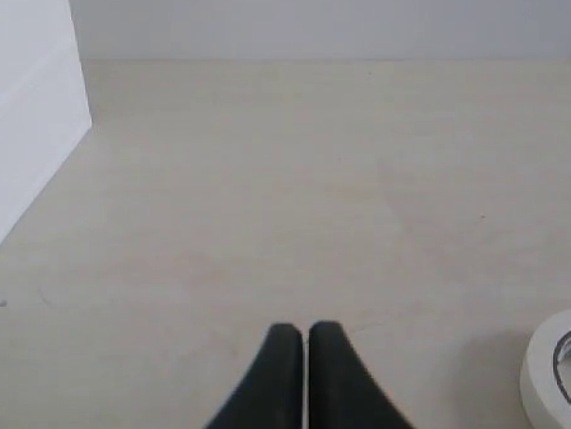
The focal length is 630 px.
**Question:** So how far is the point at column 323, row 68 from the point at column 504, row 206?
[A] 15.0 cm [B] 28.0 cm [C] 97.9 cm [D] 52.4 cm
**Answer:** B

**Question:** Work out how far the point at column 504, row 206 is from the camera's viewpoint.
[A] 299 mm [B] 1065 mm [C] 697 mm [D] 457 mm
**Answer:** D

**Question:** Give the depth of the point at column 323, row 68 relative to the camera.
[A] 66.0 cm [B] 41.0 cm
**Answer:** A

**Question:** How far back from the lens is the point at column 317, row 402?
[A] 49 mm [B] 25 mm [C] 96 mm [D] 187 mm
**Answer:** C

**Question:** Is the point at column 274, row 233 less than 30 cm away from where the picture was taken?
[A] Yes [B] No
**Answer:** B

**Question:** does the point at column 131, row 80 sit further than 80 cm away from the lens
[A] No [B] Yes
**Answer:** A

